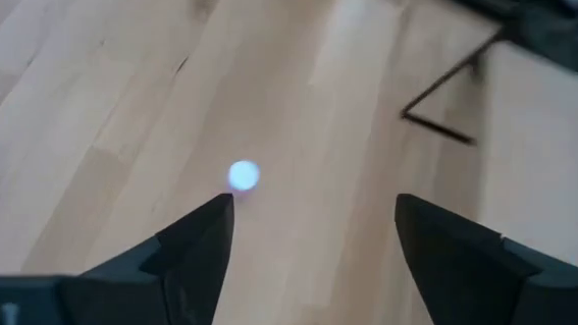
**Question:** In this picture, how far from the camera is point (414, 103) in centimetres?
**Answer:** 40.7 cm

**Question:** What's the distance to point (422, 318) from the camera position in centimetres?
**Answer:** 36.0 cm

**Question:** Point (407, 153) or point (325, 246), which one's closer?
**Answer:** point (325, 246)

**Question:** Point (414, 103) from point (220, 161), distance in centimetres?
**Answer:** 24.6 cm

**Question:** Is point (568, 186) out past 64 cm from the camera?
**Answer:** no

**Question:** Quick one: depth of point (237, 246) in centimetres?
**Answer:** 33.3 cm

